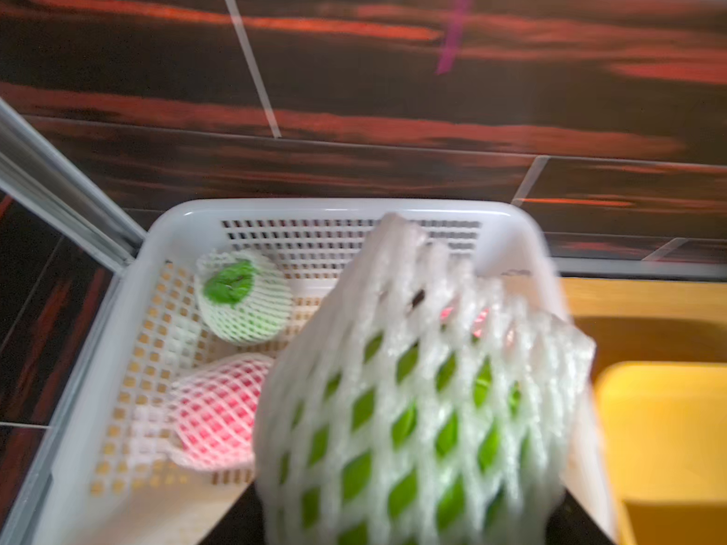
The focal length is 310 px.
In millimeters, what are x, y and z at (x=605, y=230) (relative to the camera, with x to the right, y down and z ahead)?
(273, -45, 323)

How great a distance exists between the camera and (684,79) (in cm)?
18.3

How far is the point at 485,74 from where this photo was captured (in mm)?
199

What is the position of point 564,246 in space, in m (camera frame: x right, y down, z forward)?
(0.248, -0.030, 0.359)

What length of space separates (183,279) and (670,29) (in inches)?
16.14

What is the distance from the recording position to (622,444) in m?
0.28

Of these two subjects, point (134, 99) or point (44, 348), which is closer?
point (134, 99)

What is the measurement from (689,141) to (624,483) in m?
0.29

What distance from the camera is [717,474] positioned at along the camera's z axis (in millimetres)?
266

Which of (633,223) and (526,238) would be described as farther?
(633,223)

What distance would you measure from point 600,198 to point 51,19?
43.0cm

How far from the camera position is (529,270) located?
0.26 m

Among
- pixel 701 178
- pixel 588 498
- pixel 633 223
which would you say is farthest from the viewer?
pixel 633 223

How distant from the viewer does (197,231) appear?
0.31 meters

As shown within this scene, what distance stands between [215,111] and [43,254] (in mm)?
259

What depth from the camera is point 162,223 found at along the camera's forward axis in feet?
0.98

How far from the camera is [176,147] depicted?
289 millimetres
